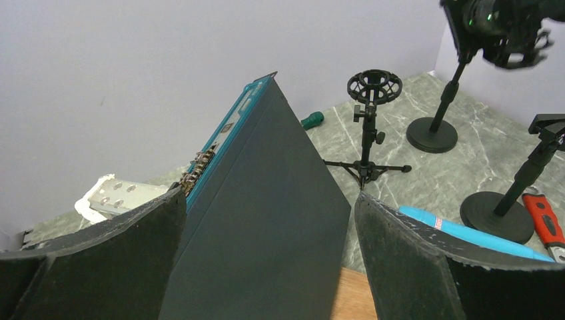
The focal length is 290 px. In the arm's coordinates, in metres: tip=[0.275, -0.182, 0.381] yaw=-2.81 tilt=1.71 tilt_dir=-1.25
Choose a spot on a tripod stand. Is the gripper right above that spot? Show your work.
Tripod stand: pixel (373, 86)
Where the gripper would land: below the picture
Gap right in the picture ≈ 0.148 m
Gap up in the picture ≈ 0.359 m
Picture right, in the arm's axes = (cos(yaw), sin(yaw)) = (cos(-2.81), sin(-2.81)) = (-0.946, -0.326)
Picture up, in the arm's axes = (-sin(yaw), cos(yaw)) = (0.326, -0.946)
Move = gap right * picture right + gap up * picture up = 0.148 * (-0.946, -0.326) + 0.359 * (0.326, -0.946) = (-0.023, -0.388) m
New position = tip + move = (0.275, -0.182) + (-0.023, -0.388) = (0.252, -0.570) m
Distance to move = sqrt((-0.023)^2 + (-0.388)^2) = 0.389 m
Lined up (within 0.02 m)? 0.389 >= 0.02, so no
